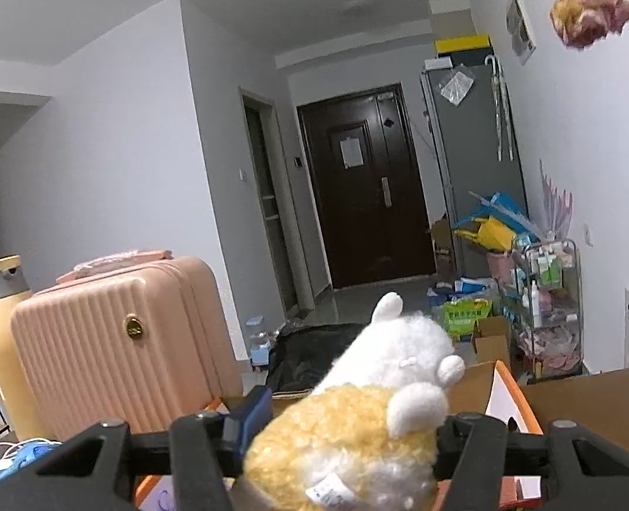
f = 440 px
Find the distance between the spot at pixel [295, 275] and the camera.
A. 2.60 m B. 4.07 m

B.

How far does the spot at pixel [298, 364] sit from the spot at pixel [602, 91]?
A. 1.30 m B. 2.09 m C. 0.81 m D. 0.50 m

A.

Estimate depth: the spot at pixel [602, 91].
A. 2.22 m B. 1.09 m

B.

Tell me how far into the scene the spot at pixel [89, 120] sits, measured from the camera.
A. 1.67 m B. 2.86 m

B.

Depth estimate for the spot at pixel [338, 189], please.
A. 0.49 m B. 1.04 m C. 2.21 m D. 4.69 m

D.

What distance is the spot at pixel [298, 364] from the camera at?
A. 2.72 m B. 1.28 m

B.

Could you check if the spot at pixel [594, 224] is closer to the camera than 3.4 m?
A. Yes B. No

A.

